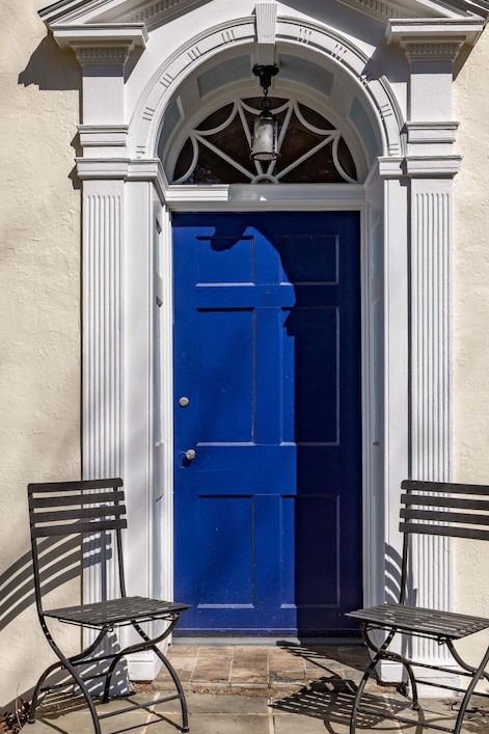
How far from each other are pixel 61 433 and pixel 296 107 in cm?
226

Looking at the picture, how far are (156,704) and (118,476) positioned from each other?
3.56ft

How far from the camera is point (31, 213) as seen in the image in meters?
4.17

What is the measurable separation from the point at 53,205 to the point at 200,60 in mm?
1057

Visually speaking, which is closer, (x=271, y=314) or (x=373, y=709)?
(x=373, y=709)

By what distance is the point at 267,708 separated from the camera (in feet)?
12.2

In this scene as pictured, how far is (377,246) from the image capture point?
4329mm

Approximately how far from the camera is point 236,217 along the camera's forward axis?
4640 millimetres

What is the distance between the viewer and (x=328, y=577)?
15.0ft

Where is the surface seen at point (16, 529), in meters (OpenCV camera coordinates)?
(-1.17, 0.83, 4.17)

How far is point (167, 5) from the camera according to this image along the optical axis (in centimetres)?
416

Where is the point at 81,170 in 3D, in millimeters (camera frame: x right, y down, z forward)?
(-820, -988, 4110)

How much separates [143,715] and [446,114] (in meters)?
3.23

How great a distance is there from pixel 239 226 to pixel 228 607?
216 centimetres

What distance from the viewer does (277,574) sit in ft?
15.0

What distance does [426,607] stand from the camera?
3.94 metres

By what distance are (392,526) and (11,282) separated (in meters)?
2.30

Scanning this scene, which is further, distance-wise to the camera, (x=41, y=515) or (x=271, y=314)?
(x=271, y=314)

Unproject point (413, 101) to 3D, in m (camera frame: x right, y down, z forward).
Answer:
(0.85, -1.34, 4.07)

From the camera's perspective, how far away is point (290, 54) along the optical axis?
430cm
